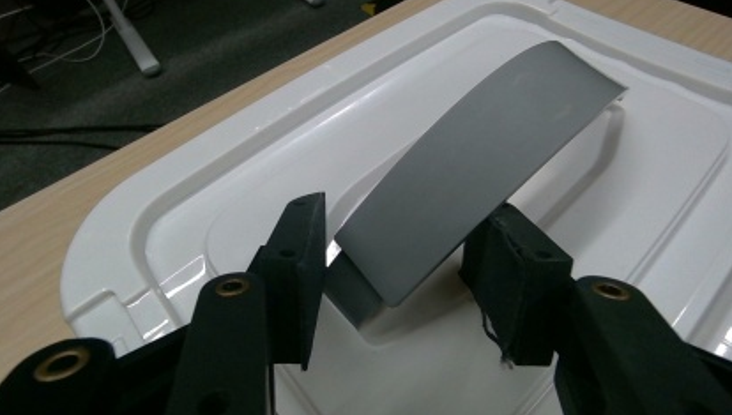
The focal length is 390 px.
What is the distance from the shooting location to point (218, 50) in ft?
5.014

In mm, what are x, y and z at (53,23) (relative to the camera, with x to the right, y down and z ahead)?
(-1371, -808, 1666)

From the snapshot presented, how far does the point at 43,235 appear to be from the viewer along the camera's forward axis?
11.14 inches

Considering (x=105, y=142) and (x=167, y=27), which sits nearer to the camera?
(x=105, y=142)

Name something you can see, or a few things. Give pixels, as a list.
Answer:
- white lid [209,172]
- grey handle [483,172]

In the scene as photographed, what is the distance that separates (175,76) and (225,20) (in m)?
0.406

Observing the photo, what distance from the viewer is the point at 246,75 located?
142.3 centimetres

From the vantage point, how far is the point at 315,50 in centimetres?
40.4

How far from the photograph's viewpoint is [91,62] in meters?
1.514

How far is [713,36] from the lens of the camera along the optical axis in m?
0.383

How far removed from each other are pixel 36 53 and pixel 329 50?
5.967 feet

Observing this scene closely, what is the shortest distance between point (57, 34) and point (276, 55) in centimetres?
100.0

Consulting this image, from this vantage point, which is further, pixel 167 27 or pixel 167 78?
pixel 167 27

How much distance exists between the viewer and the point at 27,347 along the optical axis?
23.5 centimetres

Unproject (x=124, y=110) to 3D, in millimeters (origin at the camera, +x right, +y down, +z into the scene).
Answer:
(-851, -343, 1339)

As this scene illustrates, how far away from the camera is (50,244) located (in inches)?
10.94

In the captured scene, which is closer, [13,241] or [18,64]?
[13,241]

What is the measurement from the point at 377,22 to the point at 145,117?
46.42 inches
